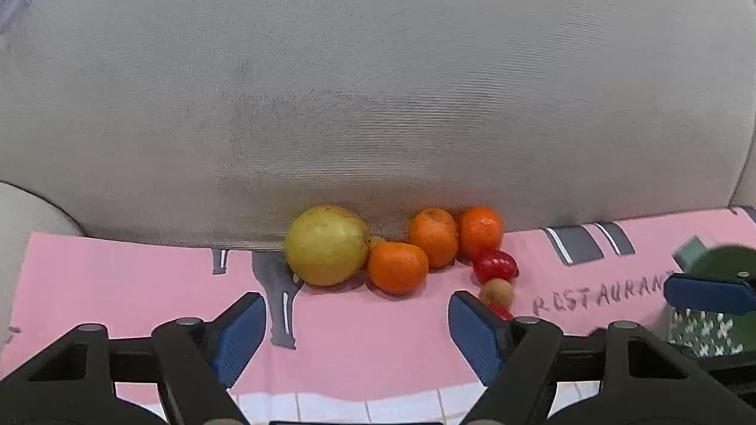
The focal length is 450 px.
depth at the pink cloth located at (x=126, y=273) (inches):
12.7
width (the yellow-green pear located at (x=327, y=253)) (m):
0.064
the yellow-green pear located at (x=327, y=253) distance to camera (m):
0.320
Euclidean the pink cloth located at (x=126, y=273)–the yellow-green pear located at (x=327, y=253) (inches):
6.5
